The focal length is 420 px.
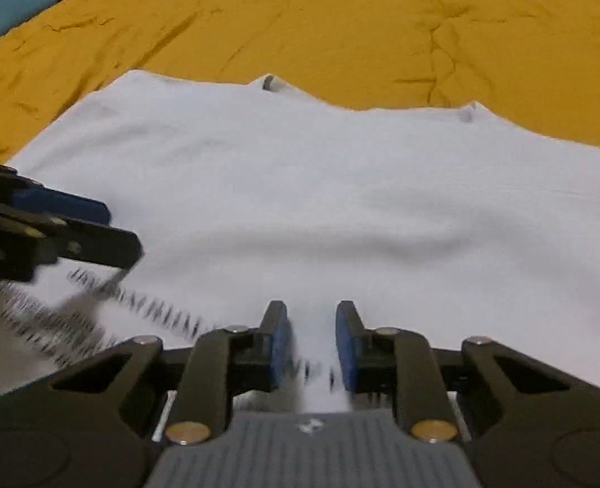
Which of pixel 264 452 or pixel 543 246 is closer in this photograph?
pixel 264 452

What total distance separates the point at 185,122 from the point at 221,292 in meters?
0.168

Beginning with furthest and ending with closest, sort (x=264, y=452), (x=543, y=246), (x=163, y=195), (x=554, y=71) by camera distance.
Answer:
(x=554, y=71) > (x=163, y=195) > (x=543, y=246) > (x=264, y=452)

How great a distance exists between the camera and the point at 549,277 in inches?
5.50

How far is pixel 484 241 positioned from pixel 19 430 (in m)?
0.162

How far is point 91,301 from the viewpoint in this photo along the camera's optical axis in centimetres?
16.6

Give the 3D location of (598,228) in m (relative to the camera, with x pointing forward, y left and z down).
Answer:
(0.149, -0.129, -0.004)

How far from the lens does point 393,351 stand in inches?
3.62

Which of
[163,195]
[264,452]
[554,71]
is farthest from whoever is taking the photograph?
[554,71]

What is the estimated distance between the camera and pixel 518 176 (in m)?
0.183

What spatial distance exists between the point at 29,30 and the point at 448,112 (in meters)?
0.786

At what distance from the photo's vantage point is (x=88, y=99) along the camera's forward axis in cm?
32.0

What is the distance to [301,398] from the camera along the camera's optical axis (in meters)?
0.128

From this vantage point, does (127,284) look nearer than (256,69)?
Yes

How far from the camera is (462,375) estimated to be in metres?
0.083

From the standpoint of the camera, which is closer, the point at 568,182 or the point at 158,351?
the point at 158,351

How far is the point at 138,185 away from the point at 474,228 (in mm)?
190

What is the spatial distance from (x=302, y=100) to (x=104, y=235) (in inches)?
6.98

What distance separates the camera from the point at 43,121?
0.358 meters

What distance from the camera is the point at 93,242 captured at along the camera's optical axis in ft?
0.551

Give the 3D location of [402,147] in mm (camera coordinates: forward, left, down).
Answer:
(221, -56, -52)

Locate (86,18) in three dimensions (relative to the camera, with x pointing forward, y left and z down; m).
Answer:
(0.588, 0.378, -0.385)

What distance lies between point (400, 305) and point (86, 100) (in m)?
0.319
